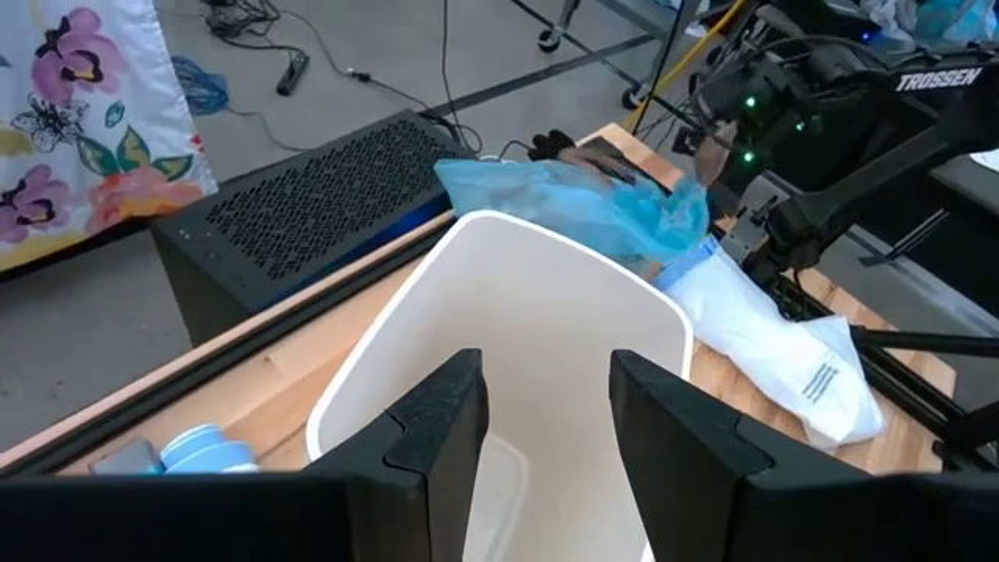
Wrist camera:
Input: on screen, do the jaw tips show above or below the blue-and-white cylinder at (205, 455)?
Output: above
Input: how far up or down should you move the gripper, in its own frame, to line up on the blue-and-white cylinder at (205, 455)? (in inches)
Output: down by 9.1 in
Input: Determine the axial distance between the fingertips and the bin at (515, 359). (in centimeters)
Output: 29.9 cm
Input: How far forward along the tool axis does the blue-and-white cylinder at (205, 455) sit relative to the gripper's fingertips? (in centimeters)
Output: 26.2 cm
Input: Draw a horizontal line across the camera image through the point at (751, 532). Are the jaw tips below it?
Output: no
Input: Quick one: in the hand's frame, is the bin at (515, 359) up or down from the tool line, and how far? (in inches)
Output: down by 6.1 in
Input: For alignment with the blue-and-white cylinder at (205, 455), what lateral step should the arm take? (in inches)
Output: left by 10.7 in
